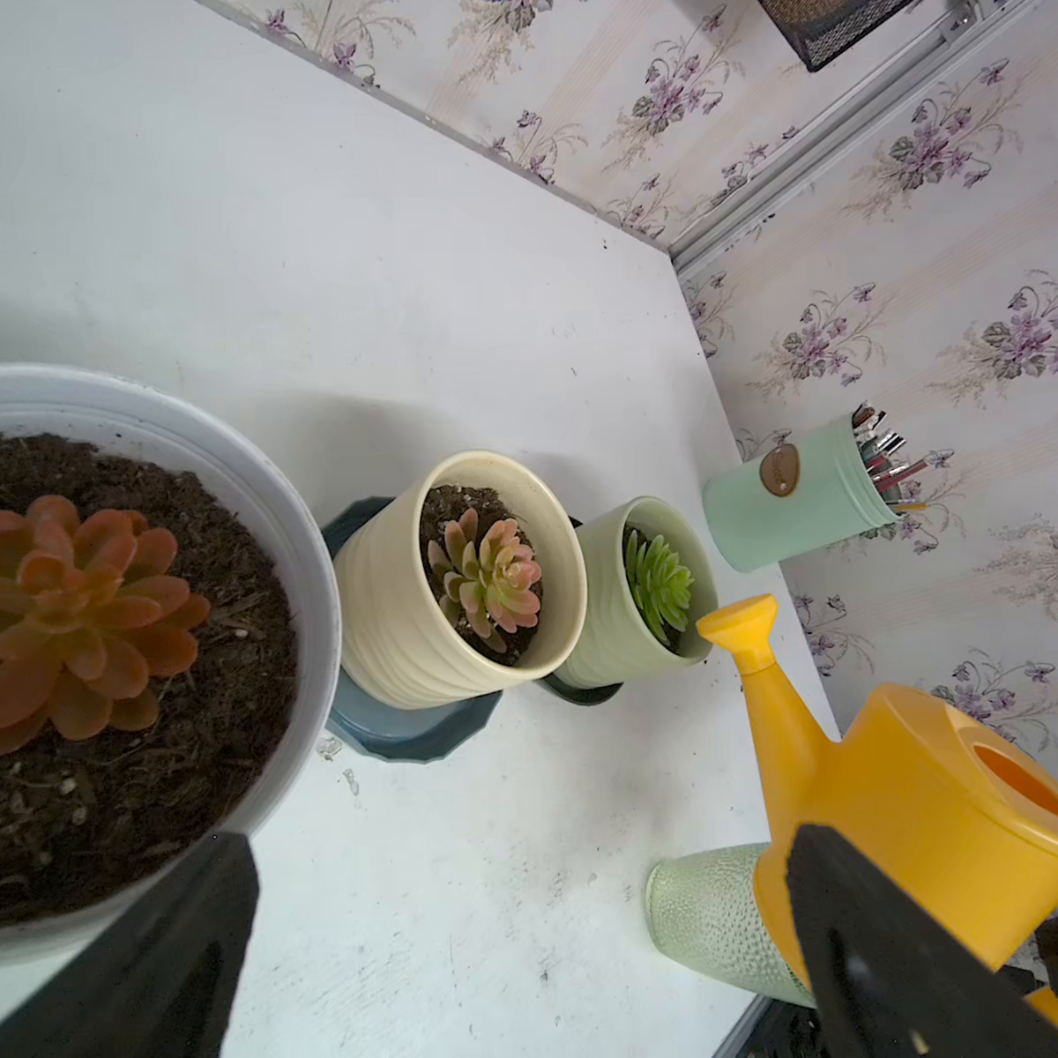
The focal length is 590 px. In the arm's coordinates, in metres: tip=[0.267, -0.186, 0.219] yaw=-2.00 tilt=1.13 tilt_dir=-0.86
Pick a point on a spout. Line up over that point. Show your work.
Spout: at (746, 632)
Going straight down, the gripper lands at: (174, 864)
Error right in the image ≈ 0.202 m
Error up in the image ≈ 0.095 m
Image right, in the arm's axes = (cos(yaw), sin(yaw)) = (cos(-2.00), sin(-2.00)) = (-0.416, -0.909)
Image up, in the arm's axes = (-sin(yaw), cos(yaw)) = (0.909, -0.416)
Move = error right × image right + error up × image up = 0.202 × (-0.416, -0.909) + 0.095 × (0.909, -0.416) = (0.002, -0.223) m
Target = tip + move = (0.267, -0.186) + (0.002, -0.223) = (0.269, -0.409) m
Length of the move = √(0.002² + (-0.223)²) = 0.223 m
Lined up to begin with (within 0.02 m)? 0.223 ≥ 0.02, so no
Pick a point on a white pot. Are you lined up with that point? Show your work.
White pot: at (279, 513)
Going straight down, the gripper lands at: (174, 864)
Error right in the image ≈ -0.021 m, ignoring height (the point only appears right of the landing spot because of the viewpoint)
Error up in the image ≈ 0.093 m
Image right, in the arm's axes = (cos(yaw), sin(yaw)) = (cos(-2.00), sin(-2.00)) = (-0.416, -0.909)
Image up, in the arm's axes = (-sin(yaw), cos(yaw)) = (0.909, -0.416)
Move = error right × image right + error up × image up = -0.021 × (-0.416, -0.909) + 0.093 × (0.909, -0.416) = (0.093, -0.020) m
Target = tip + move = (0.267, -0.186) + (0.093, -0.020) = (0.360, -0.206) m
Length of the move = √(0.093² + (-0.020)²) = 0.095 m
Lined up (within 0.02 m)? 0.095 ≥ 0.02, so no
